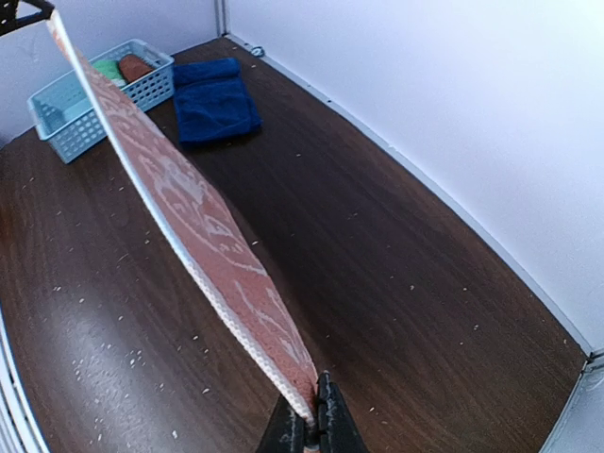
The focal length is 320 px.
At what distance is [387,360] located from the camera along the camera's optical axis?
364mm

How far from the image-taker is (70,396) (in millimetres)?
292

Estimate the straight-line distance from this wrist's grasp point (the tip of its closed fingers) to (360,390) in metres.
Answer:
0.296

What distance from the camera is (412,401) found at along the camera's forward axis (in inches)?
13.26

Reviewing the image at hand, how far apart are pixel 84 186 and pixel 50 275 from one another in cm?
16.9

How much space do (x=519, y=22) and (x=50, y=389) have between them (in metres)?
0.762

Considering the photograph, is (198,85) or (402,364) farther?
(198,85)

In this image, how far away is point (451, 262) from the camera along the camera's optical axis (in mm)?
444

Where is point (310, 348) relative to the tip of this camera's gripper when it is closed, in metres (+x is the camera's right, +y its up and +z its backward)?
(0.002, -0.095, -0.275)

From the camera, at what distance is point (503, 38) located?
1.004ft

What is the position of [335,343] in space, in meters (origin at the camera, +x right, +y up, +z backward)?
(0.035, -0.146, -0.372)

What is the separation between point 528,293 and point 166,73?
2.522ft

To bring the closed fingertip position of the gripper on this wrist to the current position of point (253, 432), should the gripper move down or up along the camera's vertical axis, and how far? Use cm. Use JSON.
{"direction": "down", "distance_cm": 18.1}

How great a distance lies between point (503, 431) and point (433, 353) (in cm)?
16.2

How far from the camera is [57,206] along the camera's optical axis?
0.439 metres

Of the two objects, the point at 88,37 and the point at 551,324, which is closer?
the point at 551,324

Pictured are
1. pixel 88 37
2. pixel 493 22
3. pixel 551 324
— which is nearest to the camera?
pixel 493 22

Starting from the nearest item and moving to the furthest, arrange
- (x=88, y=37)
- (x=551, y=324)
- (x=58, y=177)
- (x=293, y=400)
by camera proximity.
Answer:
(x=293, y=400)
(x=551, y=324)
(x=58, y=177)
(x=88, y=37)

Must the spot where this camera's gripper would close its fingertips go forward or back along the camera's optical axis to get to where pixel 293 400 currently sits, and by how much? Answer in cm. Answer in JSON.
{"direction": "back", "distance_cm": 1.8}

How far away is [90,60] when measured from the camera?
1.774ft

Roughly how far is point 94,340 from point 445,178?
1.945 ft

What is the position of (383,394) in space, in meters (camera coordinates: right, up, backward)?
(0.093, -0.205, -0.341)

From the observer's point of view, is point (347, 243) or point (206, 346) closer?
point (206, 346)

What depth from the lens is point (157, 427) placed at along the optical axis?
0.294 metres

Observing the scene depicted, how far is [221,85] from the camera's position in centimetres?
60.2

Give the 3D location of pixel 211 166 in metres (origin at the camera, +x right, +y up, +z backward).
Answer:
(-0.155, 0.095, -0.504)

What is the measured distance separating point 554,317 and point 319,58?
65.4cm
